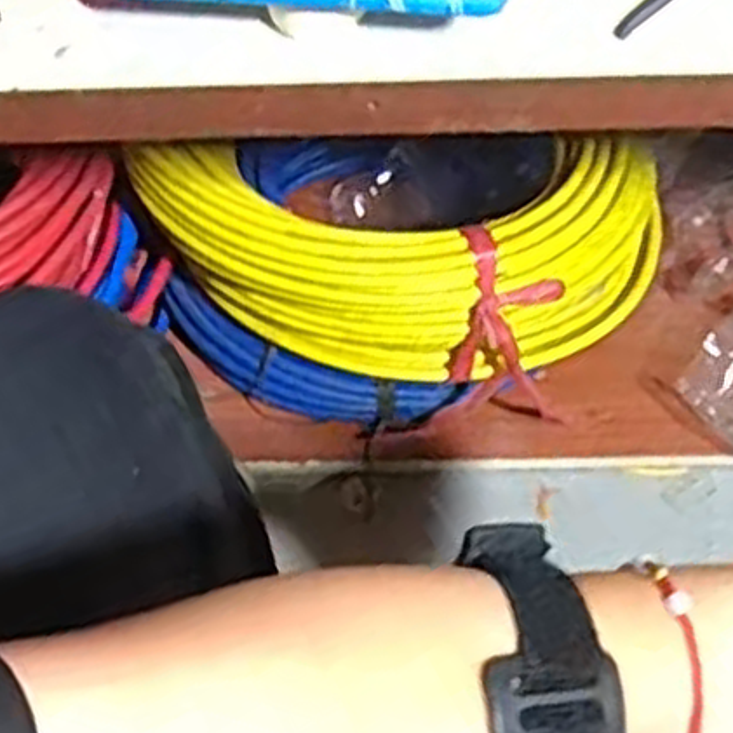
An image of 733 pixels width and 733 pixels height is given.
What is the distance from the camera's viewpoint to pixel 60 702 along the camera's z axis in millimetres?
225

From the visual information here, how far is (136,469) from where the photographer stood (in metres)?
0.361

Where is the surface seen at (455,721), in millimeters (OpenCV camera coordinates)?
(19, 77, 263)

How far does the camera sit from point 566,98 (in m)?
0.469

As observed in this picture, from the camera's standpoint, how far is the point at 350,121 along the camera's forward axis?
0.470 metres

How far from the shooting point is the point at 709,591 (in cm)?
32.0

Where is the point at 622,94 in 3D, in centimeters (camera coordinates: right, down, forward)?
(10.2, -11.0, 47.1)

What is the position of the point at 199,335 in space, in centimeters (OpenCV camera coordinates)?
(-11.8, -2.3, 81.6)

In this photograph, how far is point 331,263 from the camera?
698 millimetres

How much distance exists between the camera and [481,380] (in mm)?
773

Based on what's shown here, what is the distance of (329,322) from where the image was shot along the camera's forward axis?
740 millimetres

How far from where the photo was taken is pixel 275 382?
0.807 meters
